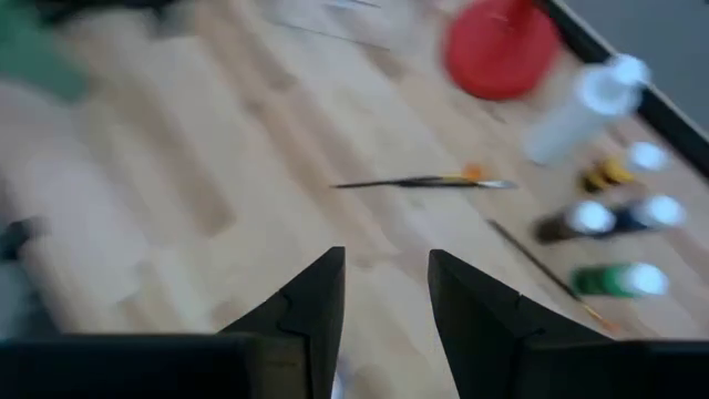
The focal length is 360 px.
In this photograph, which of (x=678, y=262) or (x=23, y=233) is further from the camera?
(x=23, y=233)

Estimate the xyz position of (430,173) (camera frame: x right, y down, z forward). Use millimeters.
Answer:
(94, -36, 453)

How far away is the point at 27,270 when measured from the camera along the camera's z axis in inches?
17.53

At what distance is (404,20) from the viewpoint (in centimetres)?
50.9

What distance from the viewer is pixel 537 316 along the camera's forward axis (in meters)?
0.066

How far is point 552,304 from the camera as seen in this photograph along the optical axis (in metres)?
0.408

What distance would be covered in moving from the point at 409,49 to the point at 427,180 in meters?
0.191

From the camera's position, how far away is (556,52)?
0.456m

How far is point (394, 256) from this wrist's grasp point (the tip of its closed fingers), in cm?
32.6

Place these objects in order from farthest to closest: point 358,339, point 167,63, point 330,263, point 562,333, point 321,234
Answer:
point 167,63 → point 321,234 → point 358,339 → point 330,263 → point 562,333

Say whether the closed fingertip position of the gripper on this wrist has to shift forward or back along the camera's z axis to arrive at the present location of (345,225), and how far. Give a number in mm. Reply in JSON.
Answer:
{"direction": "forward", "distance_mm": 332}

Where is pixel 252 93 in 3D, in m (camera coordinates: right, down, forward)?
(-0.142, -0.148, 0.493)

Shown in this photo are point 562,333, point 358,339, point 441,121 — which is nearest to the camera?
point 562,333

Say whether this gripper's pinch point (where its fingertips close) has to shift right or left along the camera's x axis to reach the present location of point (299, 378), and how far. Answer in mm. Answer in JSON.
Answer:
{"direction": "left", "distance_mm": 19}

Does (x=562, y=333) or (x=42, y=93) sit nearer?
(x=562, y=333)

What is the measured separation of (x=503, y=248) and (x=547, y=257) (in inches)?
2.03

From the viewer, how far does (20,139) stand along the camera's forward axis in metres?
0.492

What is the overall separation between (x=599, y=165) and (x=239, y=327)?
17.48 inches

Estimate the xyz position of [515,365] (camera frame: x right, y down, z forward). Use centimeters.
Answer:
(2.7, 2.7, 6.0)

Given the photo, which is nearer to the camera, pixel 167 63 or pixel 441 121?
pixel 441 121

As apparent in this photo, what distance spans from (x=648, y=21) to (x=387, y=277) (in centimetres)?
49.7

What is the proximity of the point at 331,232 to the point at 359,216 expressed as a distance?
0.127ft

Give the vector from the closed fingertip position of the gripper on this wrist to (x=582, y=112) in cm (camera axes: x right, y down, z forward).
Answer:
(20.0, -10.1, 22.3)

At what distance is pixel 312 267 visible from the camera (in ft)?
0.295

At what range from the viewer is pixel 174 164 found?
473 millimetres

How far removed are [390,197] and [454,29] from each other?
240 mm

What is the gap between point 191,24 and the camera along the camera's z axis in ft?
1.730
